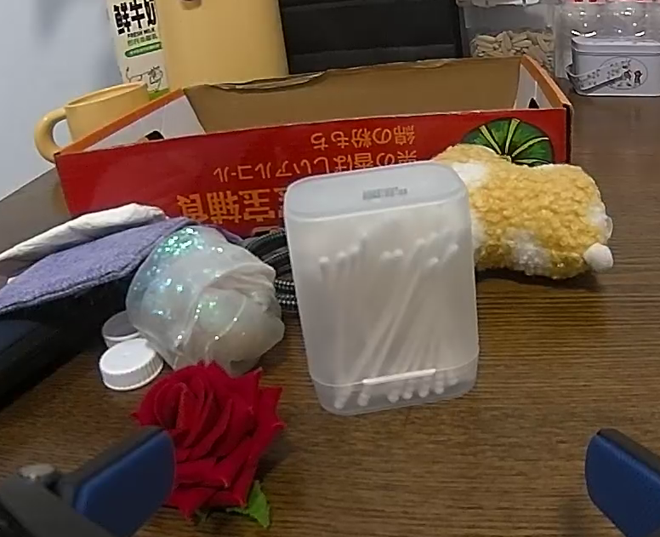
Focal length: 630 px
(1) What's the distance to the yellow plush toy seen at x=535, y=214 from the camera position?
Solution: Approx. 11.1 inches
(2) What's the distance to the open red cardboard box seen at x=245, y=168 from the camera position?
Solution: Approx. 14.7 inches
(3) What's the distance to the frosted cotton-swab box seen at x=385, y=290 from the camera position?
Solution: Approx. 8.5 inches
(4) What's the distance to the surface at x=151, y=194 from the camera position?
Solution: Approx. 15.6 inches
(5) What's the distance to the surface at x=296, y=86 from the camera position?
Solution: Approx. 22.5 inches
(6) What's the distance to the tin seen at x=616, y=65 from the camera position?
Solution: Approx. 25.3 inches
